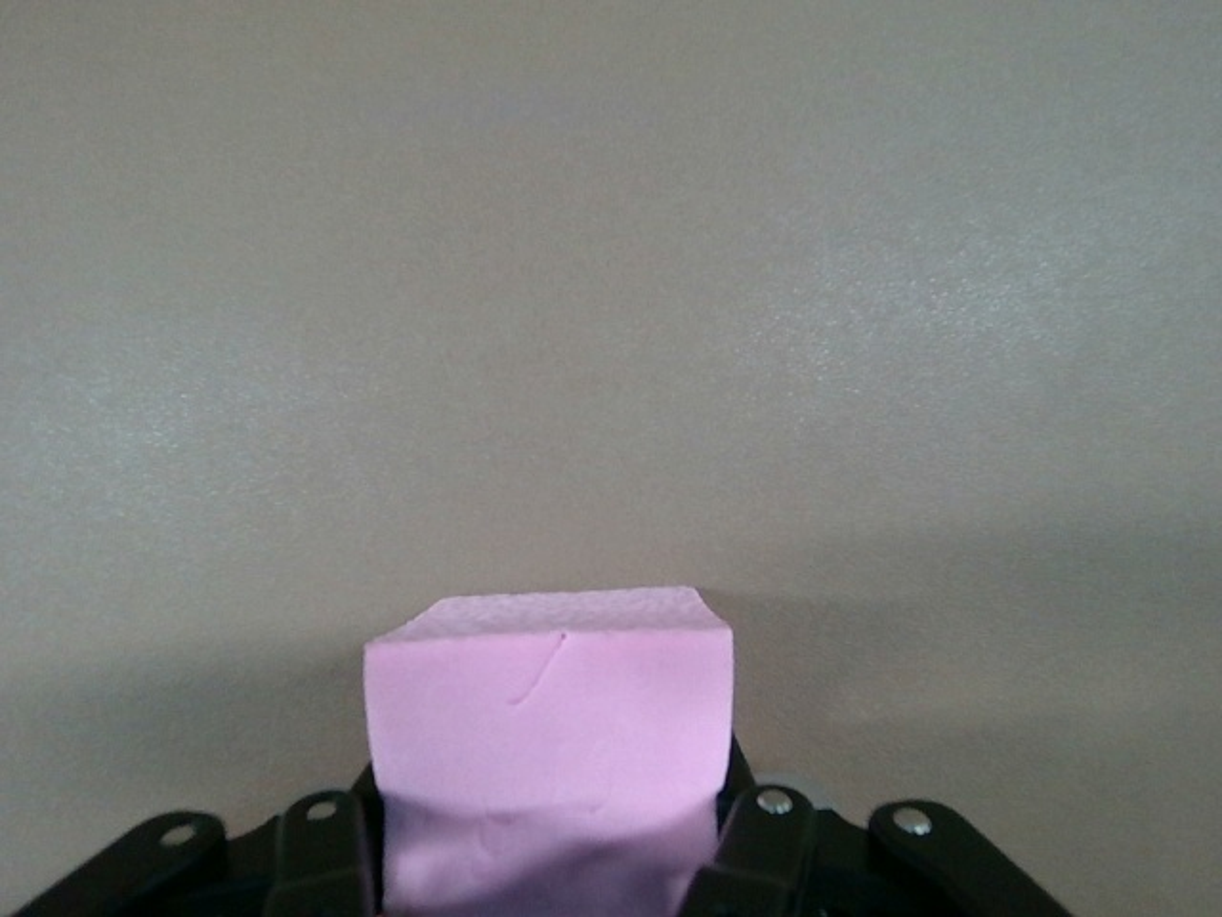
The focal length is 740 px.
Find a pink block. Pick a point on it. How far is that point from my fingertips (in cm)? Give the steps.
Where the fingertips would meet: at (567, 730), depth ≈ 16.4 cm
Pink block: at (548, 730), depth ≈ 11.6 cm
Ahead = object depth - fingertip depth = 11.6 - 16.4 = -4.8 cm
Right of the fingertips ≈ 0.0 cm
Down from the fingertips ≈ -1.7 cm
Distance = √(ahead² + right² + down²) = √((-4.8)² + 0.0² + (-1.7)²) = 5.1 cm
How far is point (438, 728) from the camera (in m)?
0.12
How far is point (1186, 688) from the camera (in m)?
0.17
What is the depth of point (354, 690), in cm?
18.1
